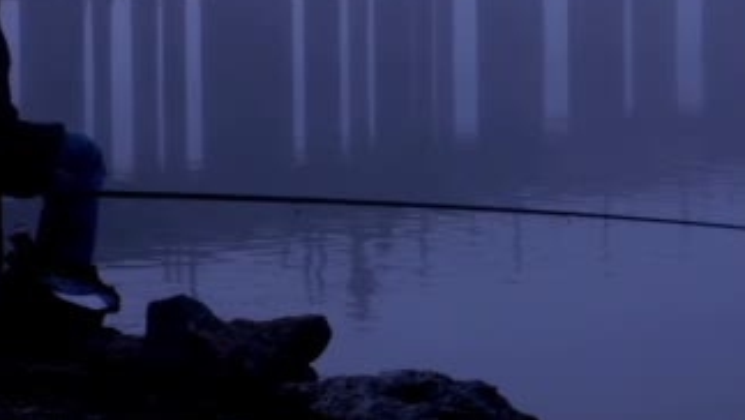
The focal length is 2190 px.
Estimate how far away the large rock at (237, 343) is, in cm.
416.8
